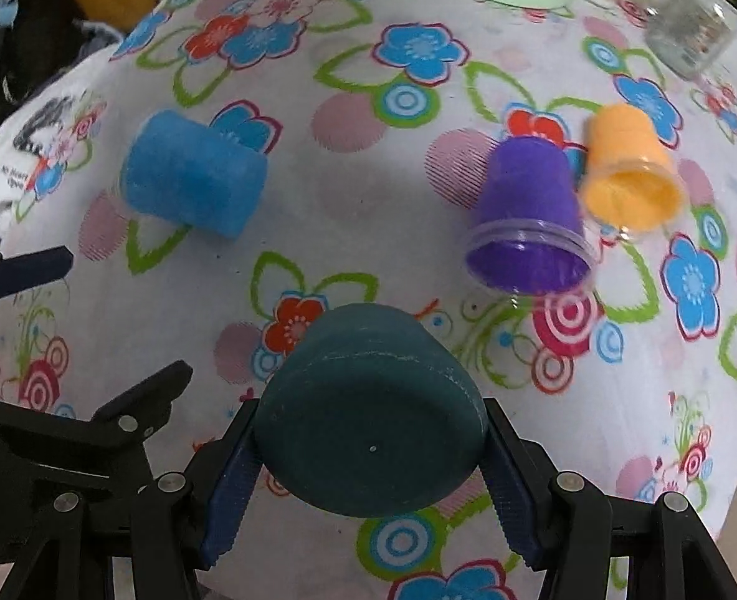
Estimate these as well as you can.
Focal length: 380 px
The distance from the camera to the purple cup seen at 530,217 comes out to 15.8 cm.
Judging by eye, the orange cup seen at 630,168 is 17.2 cm from the camera.
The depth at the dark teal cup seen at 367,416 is 8.6 cm.
